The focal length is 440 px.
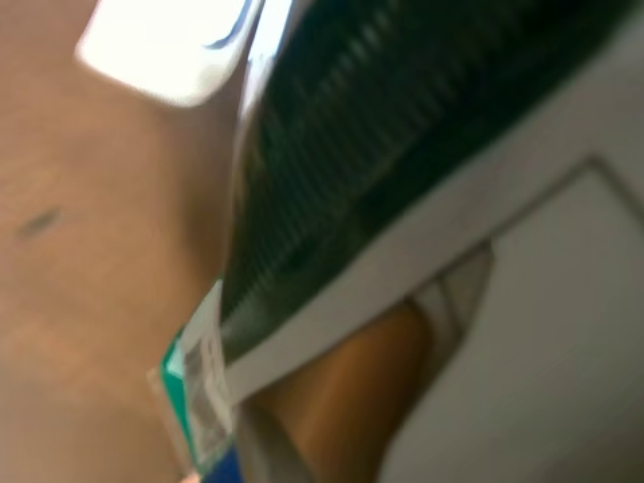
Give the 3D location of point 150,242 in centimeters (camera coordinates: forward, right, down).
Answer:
(32.9, -13.0, 0.0)

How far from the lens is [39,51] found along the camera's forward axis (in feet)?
0.938

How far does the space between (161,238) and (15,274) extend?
0.098 meters

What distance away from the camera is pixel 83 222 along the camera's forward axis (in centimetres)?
29.9

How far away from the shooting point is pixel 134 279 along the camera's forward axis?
320mm

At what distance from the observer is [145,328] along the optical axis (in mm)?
323

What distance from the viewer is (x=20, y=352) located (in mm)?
273

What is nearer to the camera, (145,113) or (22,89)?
(22,89)

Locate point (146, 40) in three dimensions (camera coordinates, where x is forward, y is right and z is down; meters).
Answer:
(0.290, -0.119, -0.136)

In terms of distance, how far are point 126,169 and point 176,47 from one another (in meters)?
0.095

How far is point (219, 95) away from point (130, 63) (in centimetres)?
7.6

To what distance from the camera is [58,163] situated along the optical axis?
29.0 centimetres

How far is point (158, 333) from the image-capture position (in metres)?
0.330

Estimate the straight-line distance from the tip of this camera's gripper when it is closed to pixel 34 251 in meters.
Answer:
0.264

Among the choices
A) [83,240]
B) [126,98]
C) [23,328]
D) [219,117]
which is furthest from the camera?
[219,117]

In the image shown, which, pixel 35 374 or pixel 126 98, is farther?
pixel 126 98

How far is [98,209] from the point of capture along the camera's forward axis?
1.004 feet

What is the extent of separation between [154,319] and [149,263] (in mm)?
43

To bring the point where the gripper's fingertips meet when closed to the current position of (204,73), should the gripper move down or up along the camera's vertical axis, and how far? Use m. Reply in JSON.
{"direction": "up", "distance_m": 0.159}

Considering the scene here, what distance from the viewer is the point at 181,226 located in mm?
345

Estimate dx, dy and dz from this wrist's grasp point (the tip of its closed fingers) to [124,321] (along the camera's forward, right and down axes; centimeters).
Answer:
(21.9, -14.2, 2.4)

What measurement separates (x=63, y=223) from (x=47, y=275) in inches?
1.43

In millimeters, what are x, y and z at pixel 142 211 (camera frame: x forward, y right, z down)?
(325, -135, -23)

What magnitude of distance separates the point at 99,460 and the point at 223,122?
0.275 metres

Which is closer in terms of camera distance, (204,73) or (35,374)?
(35,374)

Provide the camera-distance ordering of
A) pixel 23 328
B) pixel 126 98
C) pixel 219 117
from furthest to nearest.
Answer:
pixel 219 117 → pixel 126 98 → pixel 23 328
